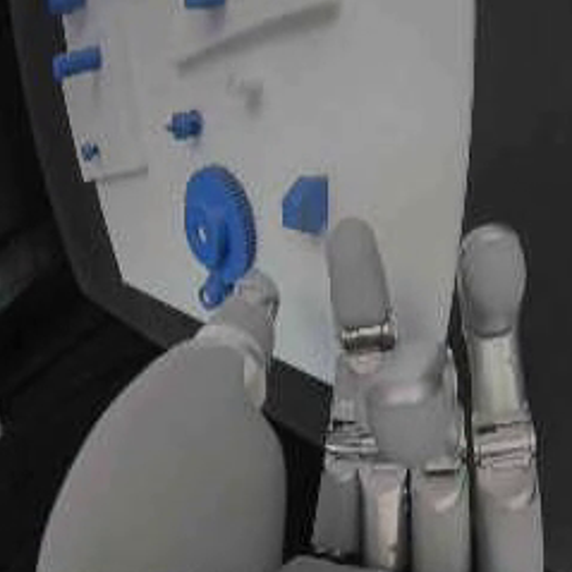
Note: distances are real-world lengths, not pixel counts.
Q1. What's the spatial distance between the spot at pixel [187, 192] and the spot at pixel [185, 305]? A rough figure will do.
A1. 118 mm

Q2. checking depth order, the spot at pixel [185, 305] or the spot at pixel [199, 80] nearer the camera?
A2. The spot at pixel [199, 80] sits closer.

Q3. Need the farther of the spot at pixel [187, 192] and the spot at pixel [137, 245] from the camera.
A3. The farther one is the spot at pixel [137, 245].

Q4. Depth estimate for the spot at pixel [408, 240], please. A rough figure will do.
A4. Its depth is about 136 mm.

